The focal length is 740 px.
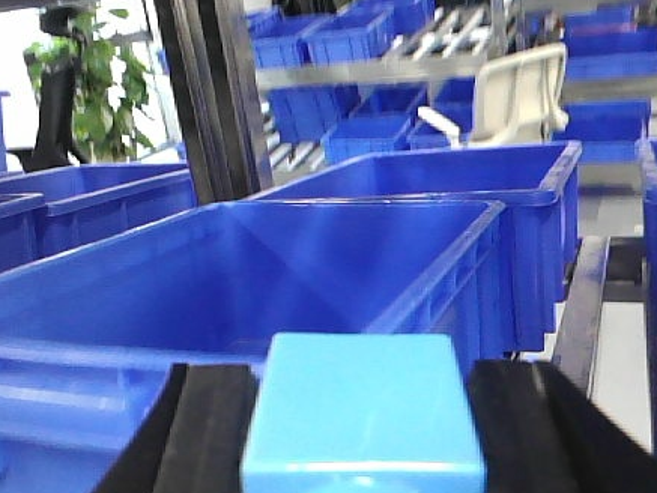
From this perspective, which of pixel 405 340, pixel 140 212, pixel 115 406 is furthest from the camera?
pixel 140 212

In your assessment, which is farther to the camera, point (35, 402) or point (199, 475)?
point (35, 402)

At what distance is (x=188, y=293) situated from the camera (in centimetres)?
74.5

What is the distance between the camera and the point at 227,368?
0.112 m

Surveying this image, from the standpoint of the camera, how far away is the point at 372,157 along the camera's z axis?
116.2cm

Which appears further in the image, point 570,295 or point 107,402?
point 570,295

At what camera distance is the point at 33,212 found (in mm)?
874

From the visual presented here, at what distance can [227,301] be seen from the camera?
0.802m

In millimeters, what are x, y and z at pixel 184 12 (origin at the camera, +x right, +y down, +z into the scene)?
(-194, -314, 998)

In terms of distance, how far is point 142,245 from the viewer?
2.219 ft

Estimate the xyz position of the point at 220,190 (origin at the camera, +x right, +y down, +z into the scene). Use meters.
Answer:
(-0.158, -0.082, 1.089)

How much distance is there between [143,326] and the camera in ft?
2.237

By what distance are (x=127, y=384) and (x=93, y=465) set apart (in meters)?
0.067

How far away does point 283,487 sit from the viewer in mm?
91

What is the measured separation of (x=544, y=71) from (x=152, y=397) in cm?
208.7

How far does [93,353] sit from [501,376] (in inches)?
12.24

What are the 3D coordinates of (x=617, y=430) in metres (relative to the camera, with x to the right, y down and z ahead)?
(0.037, 0.024, 0.097)

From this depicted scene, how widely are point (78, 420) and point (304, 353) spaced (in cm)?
30.4

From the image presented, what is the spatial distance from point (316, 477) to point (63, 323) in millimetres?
544

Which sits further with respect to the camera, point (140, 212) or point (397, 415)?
point (140, 212)

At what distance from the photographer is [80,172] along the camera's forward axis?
1.326 m

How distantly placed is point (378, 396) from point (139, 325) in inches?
23.70

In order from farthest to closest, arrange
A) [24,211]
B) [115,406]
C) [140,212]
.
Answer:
[140,212]
[24,211]
[115,406]
